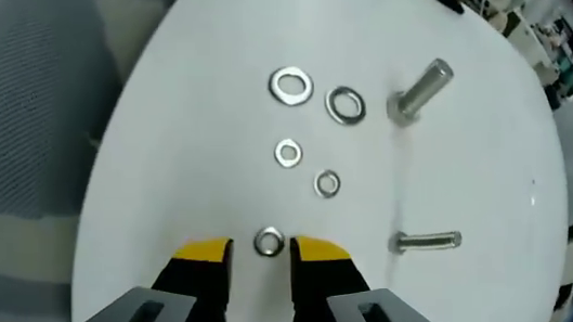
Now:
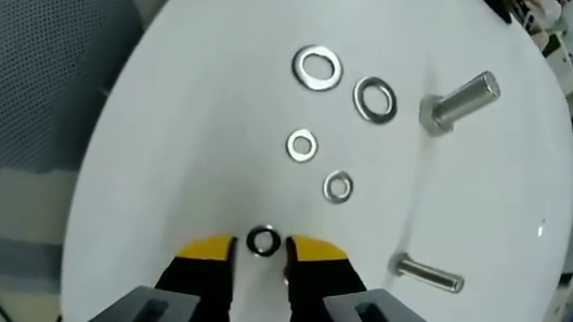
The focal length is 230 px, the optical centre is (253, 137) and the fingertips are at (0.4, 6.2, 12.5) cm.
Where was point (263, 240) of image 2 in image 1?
[268, 243]
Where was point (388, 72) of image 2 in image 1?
[352, 79]
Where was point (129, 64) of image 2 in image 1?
[118, 107]
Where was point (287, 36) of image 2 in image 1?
[258, 62]
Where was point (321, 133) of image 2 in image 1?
[303, 140]
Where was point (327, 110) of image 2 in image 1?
[305, 119]
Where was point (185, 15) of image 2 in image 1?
[165, 57]
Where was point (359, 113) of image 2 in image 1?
[333, 118]
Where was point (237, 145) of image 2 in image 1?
[231, 161]
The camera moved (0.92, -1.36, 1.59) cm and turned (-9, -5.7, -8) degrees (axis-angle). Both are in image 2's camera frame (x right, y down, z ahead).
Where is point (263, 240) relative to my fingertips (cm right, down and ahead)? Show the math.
Match in image 1: (268, 243)
Lens distortion: small
Without the rotation = (268, 243) rotated by (9, 5.7, 8) degrees = (278, 205)
Disparity in y = 205 - 240 = -35 px
Pixels from centre = 205 - 137 = 68 px
Depth = (focal length * move down - pixels from centre * move ahead) / disparity = (230 * (-1.36) - 68 * 1.59) / (-35) = (-312.8 - 108.12) / (-35) = -420.92 / (-35) = 12.0 cm
Right of the camera ~ 0.6 cm
Down from the camera ~ 5.8 cm
Offset = (right, down, depth) - fingertips = (0.6, 5.8, 12.0) - (0.4, 6.2, 12.5) = (0.2, -0.4, -0.5) cm
Between the fingers? yes
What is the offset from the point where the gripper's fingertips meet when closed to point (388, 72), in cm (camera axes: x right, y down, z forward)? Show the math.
Match in image 1: (352, 79)
Lens distortion: too large to triangulate
Estimated depth ~ 14.7 cm
Right of the camera ~ 10.2 cm
Down from the camera ~ -4.9 cm
Offset = (right, down, depth) - fingertips = (10.2, -4.9, 14.7) - (0.4, 6.2, 12.5) = (9.8, -11.1, 2.2) cm
Between the fingers? no
